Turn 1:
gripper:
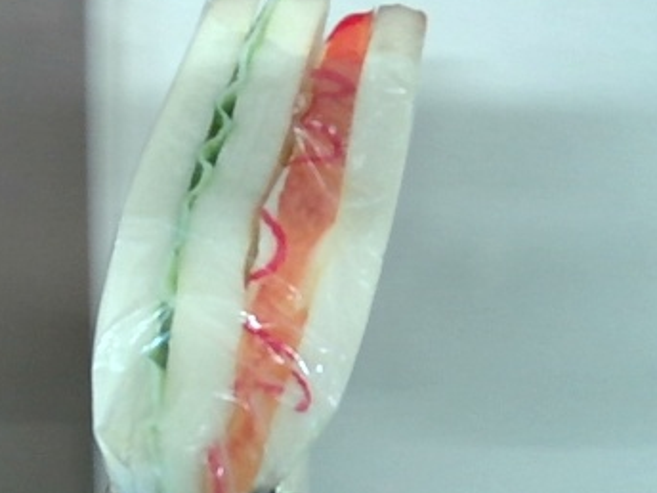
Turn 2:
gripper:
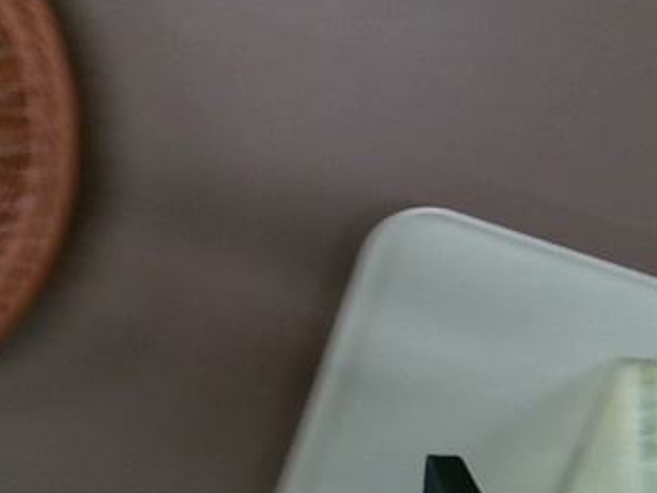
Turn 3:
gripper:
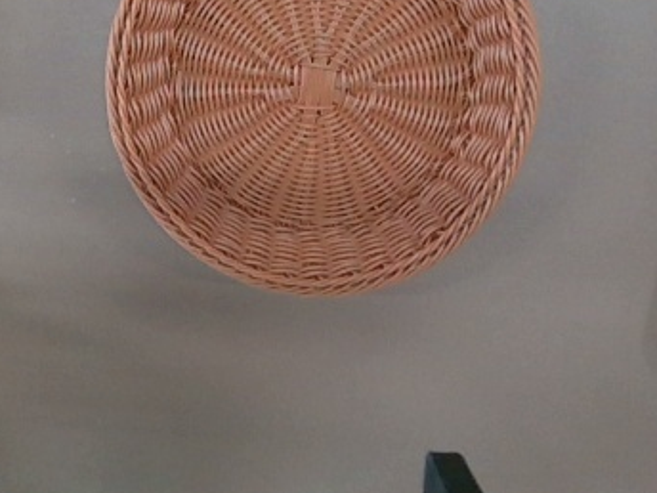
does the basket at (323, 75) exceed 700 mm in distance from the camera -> no
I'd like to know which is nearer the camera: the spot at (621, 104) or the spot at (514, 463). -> The spot at (621, 104).
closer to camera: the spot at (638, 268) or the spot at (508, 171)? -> The spot at (508, 171) is closest.
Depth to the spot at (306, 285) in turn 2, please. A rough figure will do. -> About 405 mm.
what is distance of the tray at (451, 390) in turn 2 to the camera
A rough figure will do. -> Its depth is about 414 mm.
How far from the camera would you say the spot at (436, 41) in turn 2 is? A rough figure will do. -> It's about 377 mm away.
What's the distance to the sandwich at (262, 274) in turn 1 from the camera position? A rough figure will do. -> 125 mm.
